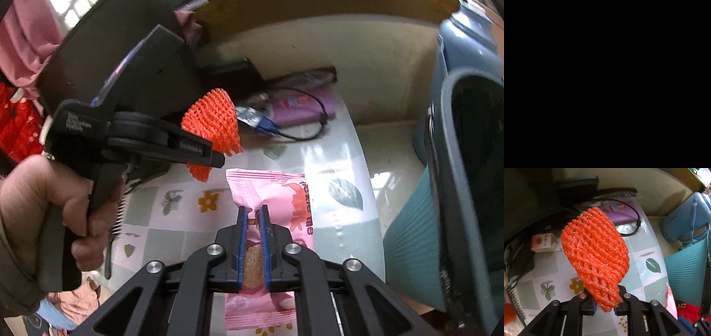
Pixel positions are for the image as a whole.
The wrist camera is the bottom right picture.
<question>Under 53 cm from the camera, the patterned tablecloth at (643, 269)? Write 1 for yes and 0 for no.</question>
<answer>1</answer>
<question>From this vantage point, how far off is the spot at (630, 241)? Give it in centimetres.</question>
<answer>25</answer>
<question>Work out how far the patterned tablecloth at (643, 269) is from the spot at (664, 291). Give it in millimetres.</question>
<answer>115</answer>
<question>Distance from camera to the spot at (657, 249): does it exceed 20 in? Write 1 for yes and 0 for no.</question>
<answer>0</answer>
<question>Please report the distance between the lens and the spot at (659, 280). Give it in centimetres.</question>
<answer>24</answer>
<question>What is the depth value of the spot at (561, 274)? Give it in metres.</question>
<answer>0.21</answer>
